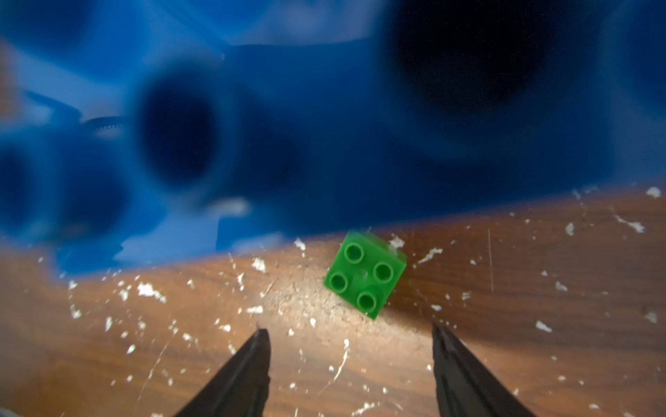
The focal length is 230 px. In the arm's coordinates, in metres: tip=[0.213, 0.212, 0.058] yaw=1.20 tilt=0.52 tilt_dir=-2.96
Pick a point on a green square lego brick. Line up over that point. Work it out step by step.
Green square lego brick: at (368, 265)
Going straight down, the gripper lands at: (358, 318)
Gap right in the image ≈ 0.005 m
Gap up in the image ≈ 0.024 m
Image right, in the arm's axes = (cos(yaw), sin(yaw)) = (cos(1.20), sin(1.20)) = (0.362, 0.932)
Image up, in the arm's axes = (-sin(yaw), cos(yaw)) = (-0.932, 0.362)
Move = gap right * image right + gap up * image up = 0.005 * (0.362, 0.932) + 0.024 * (-0.932, 0.362) = (-0.021, 0.013) m
Goal = tip + move = (0.213, 0.212) + (-0.021, 0.013) = (0.192, 0.225) m
Length of the move = sqrt((-0.021)^2 + 0.013^2) = 0.025 m
Lined up to begin with (within 0.02 m)? 0.025 >= 0.02, so no
